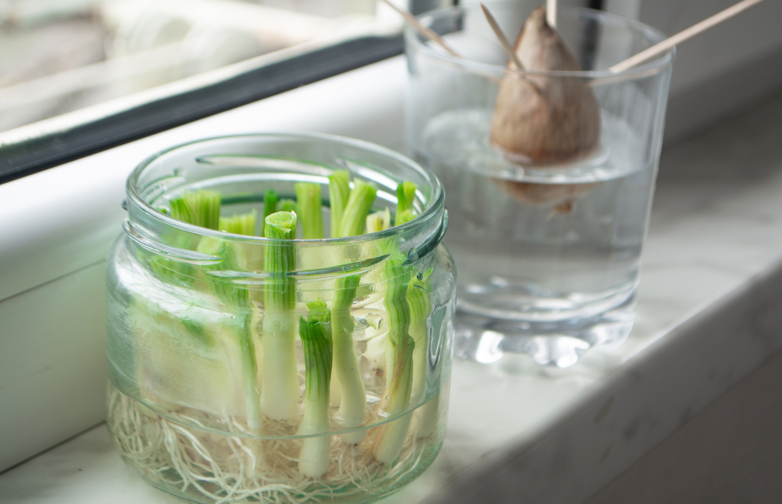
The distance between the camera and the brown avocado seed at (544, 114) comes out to 34.2 centimetres.
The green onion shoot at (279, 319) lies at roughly 28.2 centimetres from the camera.
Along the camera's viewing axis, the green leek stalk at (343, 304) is 28.4 centimetres out.
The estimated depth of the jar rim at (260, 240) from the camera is 27.5 centimetres.
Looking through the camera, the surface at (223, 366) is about 28.8 centimetres away.
